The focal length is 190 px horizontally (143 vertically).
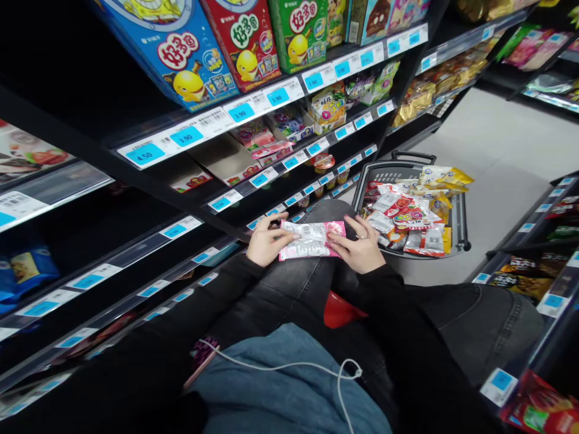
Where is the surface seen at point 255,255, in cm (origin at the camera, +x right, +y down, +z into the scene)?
(-5.6, 8.6, 34.0)

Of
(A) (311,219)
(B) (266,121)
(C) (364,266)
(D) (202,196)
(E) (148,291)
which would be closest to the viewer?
(C) (364,266)

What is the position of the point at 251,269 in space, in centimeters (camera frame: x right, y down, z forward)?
(-6.1, 11.7, 33.6)

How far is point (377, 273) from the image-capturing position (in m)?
0.33

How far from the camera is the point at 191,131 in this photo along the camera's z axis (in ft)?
1.04

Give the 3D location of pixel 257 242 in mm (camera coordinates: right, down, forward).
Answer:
(-53, 59, 346)

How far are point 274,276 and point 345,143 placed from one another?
0.76m

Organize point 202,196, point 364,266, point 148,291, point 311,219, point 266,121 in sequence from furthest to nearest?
point 148,291, point 202,196, point 266,121, point 311,219, point 364,266

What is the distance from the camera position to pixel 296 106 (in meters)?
0.51

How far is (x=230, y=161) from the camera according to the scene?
0.55m

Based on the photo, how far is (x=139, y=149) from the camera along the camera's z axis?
1.000ft

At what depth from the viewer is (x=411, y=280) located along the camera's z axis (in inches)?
34.30

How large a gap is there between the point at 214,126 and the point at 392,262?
974 mm

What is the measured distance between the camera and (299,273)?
36.4 centimetres

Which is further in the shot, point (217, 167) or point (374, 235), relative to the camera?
point (217, 167)

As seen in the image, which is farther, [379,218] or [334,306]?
[379,218]

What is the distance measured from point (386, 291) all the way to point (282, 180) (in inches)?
23.74

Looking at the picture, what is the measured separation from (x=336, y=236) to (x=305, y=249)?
0.227 ft

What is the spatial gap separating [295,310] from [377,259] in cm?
18.7

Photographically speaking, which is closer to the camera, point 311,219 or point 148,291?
point 311,219

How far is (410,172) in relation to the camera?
75.8cm

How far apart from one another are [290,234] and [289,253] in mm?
44

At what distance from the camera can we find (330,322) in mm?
395
